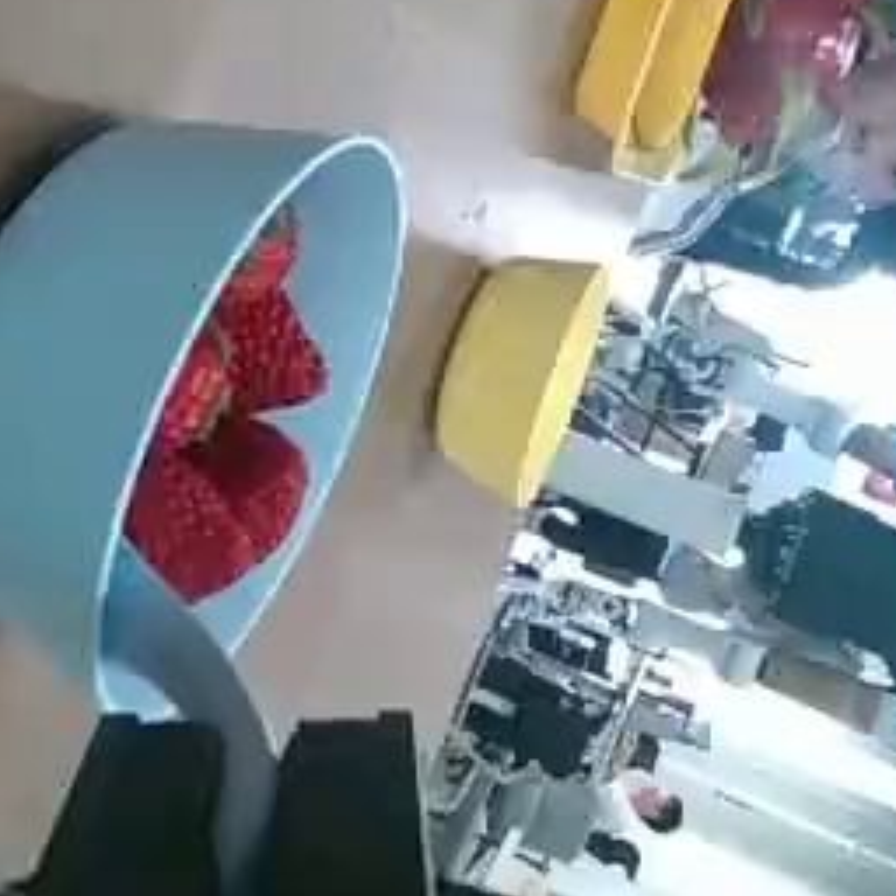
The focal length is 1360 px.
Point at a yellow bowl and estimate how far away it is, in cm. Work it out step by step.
Position in the image: (516, 372)
Endpoints: (476, 480), (555, 263)
Span in pixels = √((555 − 476)² + (480 − 263)²) = 231 px
Physical span ≈ 10.2 cm
Distance = focal length × physical span ÷ span in pixels = 1360 × 10.2 ÷ 231 = 60.1 cm
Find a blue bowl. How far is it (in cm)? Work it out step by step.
Position in the image: (96, 288)
Endpoints: (34, 639), (266, 130)
Span in pixels = √((266 − 34)² + (639 − 130)²) = 559 px
Physical span ≈ 9.4 cm
Distance = focal length × physical span ÷ span in pixels = 1360 × 9.4 ÷ 559 = 22.9 cm
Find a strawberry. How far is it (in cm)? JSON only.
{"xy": [274, 365], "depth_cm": 28.1}
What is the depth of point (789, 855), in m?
6.720
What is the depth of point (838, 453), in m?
2.492
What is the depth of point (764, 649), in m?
2.491
